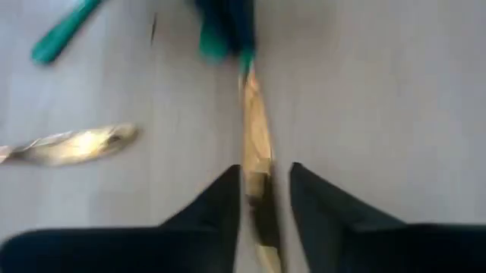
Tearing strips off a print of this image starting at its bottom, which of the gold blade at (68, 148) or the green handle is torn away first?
the gold blade
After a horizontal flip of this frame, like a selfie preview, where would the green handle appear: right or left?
right
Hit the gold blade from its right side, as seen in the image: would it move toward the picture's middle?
no
